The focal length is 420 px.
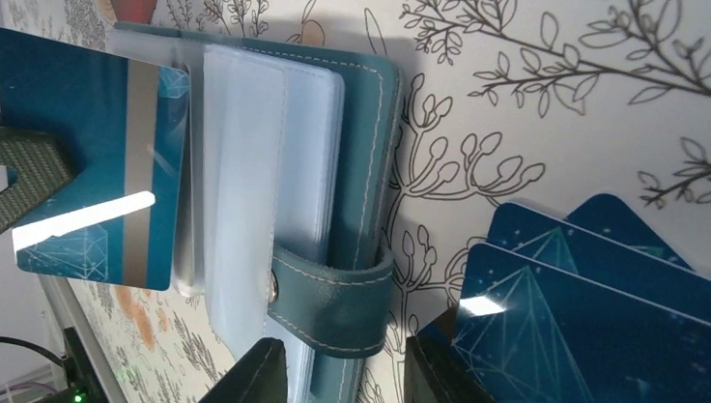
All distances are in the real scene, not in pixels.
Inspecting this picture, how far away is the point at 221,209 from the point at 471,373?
3.18 inches

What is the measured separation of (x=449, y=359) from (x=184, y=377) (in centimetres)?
19.1

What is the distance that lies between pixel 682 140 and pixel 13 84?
0.165m

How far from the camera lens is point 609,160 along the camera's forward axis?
0.064 m

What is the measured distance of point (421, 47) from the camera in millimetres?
83

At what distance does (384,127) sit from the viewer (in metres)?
0.085

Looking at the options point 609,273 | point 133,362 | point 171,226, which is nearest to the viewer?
point 609,273

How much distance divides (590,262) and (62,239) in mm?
161

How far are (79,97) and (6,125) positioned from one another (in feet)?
0.081

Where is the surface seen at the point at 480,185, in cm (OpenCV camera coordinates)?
(2.4, -0.3, 7.9)

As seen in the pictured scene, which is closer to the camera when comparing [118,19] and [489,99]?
[489,99]

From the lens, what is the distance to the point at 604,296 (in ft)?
0.217

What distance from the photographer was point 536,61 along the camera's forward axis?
0.069m

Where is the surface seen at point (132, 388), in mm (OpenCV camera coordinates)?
(-175, 147, 314)

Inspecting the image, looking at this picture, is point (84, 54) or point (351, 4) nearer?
point (351, 4)

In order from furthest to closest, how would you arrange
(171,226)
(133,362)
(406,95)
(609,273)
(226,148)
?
(133,362) → (171,226) → (226,148) → (406,95) → (609,273)

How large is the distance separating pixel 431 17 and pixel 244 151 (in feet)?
0.184

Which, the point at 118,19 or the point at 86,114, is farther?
the point at 118,19

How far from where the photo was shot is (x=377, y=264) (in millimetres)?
97

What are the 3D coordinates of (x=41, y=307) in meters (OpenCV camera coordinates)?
(-0.496, 0.167, 0.628)

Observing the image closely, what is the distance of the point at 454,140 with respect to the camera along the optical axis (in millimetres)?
82

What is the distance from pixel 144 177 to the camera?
0.139 m

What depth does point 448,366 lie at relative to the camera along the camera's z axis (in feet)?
0.244
